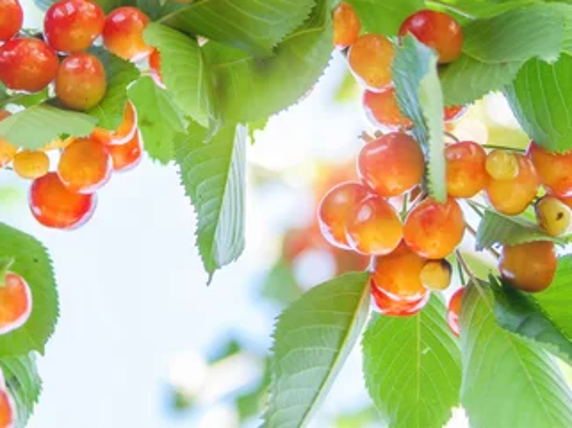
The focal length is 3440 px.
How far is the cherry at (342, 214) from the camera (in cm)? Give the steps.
Endpoints: (356, 181), (333, 246)
Actual size: about 2.4 cm
Apparent size = sqrt((356 - 333)^2 + (246 - 181)^2) = 69 px
Depth = focal length * actual size / apparent size = 3440 * 2.4 / 69 = 119.7 cm
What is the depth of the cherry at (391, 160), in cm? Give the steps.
Endpoints: (358, 164), (424, 164)
Actual size: about 2.3 cm
Apparent size = 424 - 358 = 66 px
Depth = focal length * actual size / apparent size = 3440 * 2.3 / 66 = 119.9 cm
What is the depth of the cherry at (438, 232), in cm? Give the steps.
Endpoints: (403, 228), (465, 228)
Actual size: about 2.1 cm
Apparent size = 465 - 403 = 62 px
Depth = focal length * actual size / apparent size = 3440 * 2.1 / 62 = 116.5 cm
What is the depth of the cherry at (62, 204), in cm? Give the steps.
Endpoints: (28, 200), (95, 200)
Actual size: about 2.3 cm
Apparent size = 95 - 28 = 67 px
Depth = focal length * actual size / apparent size = 3440 * 2.3 / 67 = 118.1 cm
